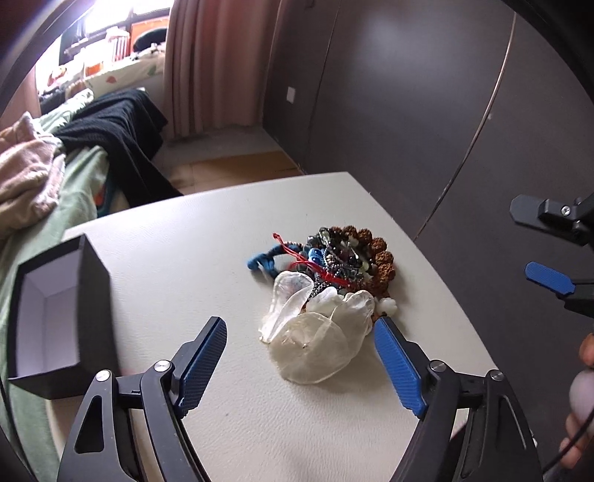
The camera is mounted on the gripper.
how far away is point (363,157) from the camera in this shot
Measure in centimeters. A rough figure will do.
73 cm
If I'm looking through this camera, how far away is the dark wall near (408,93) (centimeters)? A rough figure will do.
47 cm
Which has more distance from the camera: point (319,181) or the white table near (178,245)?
point (319,181)
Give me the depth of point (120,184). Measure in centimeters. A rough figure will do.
48 cm
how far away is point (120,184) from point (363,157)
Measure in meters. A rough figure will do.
0.79 m
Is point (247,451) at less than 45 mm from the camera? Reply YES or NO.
NO
